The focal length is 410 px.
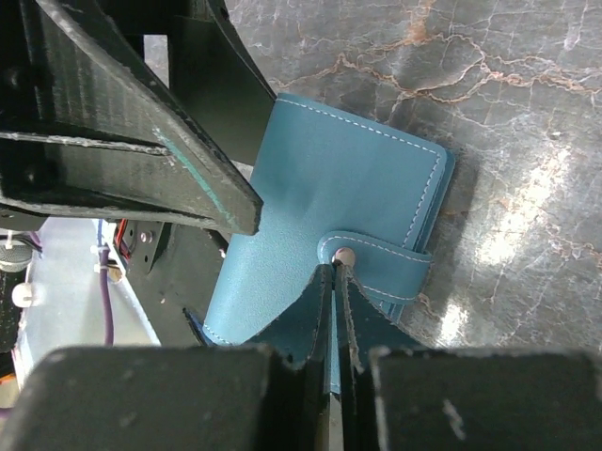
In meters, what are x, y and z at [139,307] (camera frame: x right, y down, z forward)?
(-0.144, 0.074, 0.380)

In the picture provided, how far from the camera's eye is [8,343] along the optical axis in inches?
30.30

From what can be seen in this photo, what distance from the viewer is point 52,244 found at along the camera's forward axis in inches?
24.41

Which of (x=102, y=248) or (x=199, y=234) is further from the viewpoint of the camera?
(x=102, y=248)

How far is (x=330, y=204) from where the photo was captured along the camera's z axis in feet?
0.499

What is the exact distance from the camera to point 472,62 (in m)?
0.157

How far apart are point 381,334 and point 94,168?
109 mm

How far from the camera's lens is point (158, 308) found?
1.138 ft

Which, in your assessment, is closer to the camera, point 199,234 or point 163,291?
point 199,234

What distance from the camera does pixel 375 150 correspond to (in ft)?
0.487

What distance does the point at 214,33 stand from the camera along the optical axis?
0.585 ft

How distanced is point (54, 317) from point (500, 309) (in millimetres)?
628

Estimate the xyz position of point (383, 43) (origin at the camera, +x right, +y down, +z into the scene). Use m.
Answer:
(0.039, -0.087, 0.190)

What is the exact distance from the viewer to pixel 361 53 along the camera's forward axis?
0.200 m

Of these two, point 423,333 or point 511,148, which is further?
point 423,333

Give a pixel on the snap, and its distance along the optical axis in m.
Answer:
(345, 255), 0.147 m

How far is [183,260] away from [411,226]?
8.66 inches

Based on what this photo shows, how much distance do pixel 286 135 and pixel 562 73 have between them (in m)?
0.101
